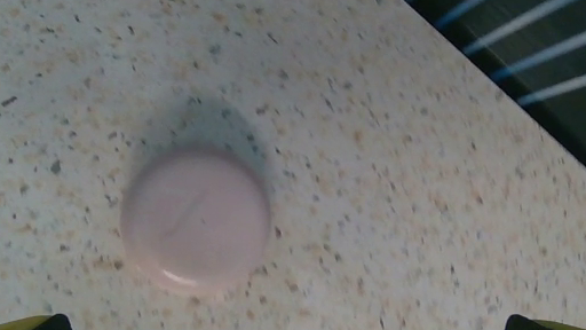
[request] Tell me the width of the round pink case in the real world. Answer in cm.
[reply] 5.2 centimeters.
